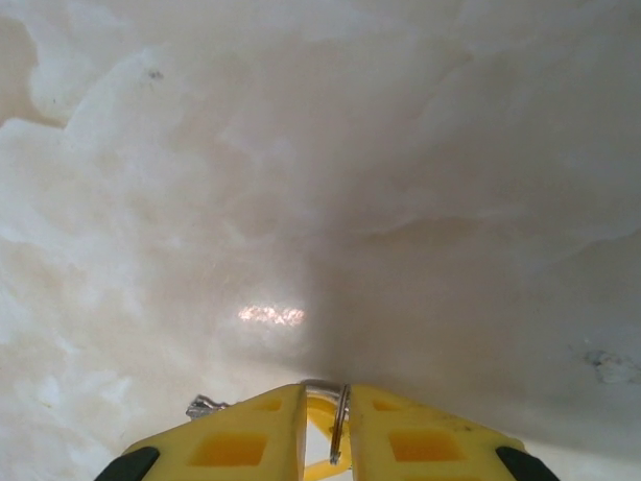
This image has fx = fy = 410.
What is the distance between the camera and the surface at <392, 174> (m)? Roughly 0.082 metres from the viewpoint.
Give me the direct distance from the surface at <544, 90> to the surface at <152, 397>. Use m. My estimate is 0.125 metres.
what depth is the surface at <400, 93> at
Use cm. It's 7.7 centimetres away.
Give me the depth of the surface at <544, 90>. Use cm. The camera is 7.0 centimetres from the surface at <544, 90>.
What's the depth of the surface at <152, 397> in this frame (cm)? Estimated at 12.1 centimetres.
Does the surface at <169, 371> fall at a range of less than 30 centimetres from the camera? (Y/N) Y
